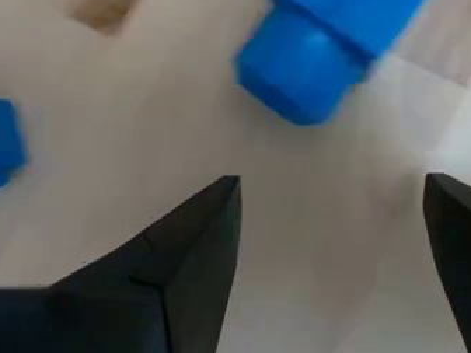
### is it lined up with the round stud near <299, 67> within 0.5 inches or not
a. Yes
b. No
b

